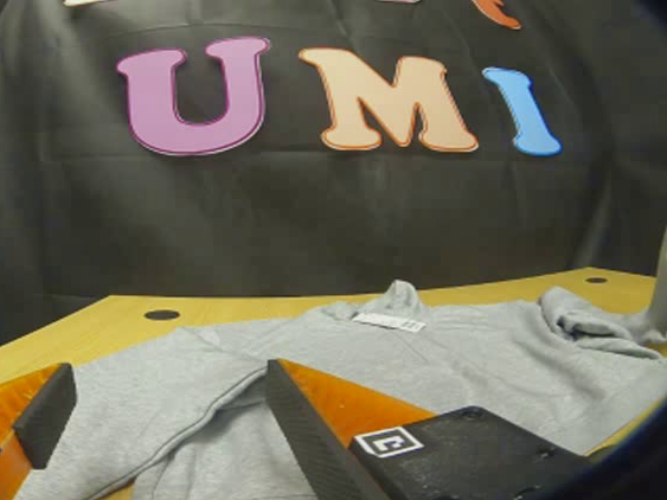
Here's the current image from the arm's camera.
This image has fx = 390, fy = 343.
Figure out whether the wooden table at (81, 332) or point (64, 69) is nearer the camera.
the wooden table at (81, 332)
Camera distance of point (8, 473)? I need it in centimetres. Round it.
5 cm
Give me the range from the camera to point (33, 273). I need it in centimetres. Round it.
53 cm
How far does the camera sit from point (2, 235)? I need it in centimetres. Round it.
48 cm
Give the depth of point (348, 171) relative to the camera. I need it in centimetres. Round it.
69 cm
Range to point (396, 431)? I need it in centimetres. Round it.
9 cm
